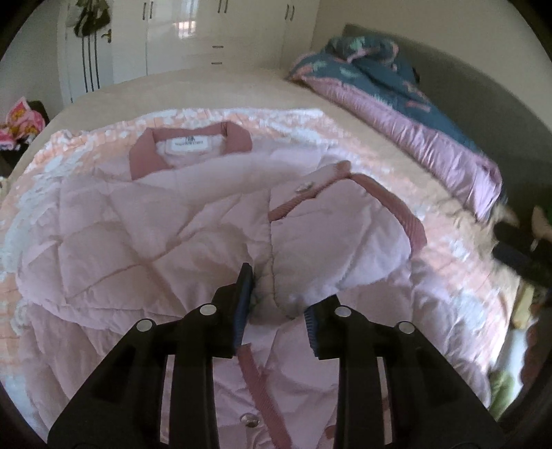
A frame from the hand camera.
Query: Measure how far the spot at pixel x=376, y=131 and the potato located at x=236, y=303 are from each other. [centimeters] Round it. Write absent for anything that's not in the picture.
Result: absent
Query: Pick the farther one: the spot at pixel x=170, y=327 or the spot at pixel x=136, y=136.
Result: Probably the spot at pixel x=136, y=136.
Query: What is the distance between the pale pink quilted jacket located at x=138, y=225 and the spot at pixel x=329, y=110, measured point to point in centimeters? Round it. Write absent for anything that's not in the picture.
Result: ~80 centimeters
